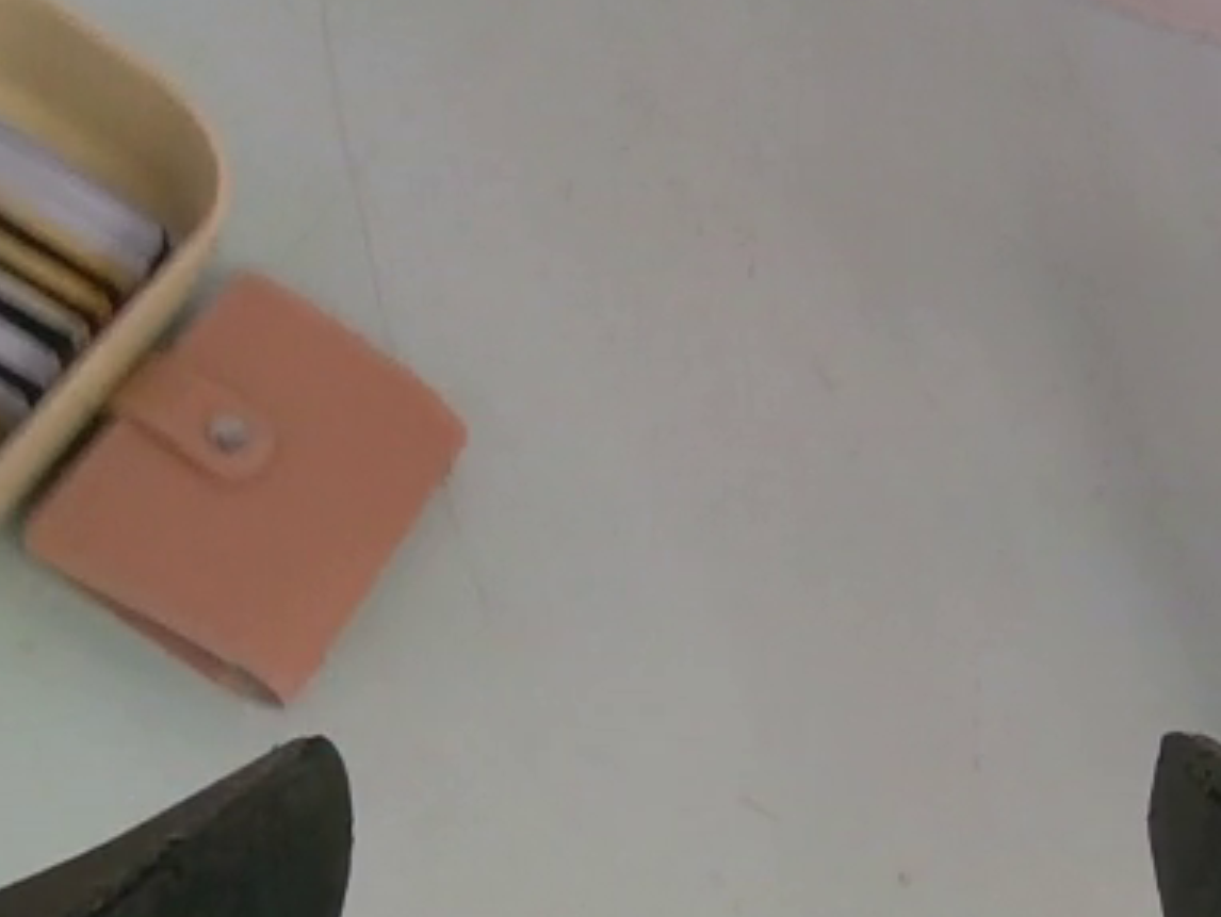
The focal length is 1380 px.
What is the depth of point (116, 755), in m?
0.334
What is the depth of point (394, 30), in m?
0.472
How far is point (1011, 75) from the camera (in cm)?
66.8
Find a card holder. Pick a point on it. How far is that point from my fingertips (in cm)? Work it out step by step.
Where the fingertips would meet: pixel (747, 769), depth ≈ 14.9 cm
Card holder: pixel (247, 480), depth ≈ 35.5 cm
Forward = object depth − fingertip depth = 35.5 − 14.9 = 20.6 cm
Right of the fingertips ≈ -13.2 cm
Down from the fingertips ≈ -5.0 cm
Total distance = √(forward² + right² + down²) = √(20.6² + (-13.2)² + (-5.0)²) = 25.0 cm
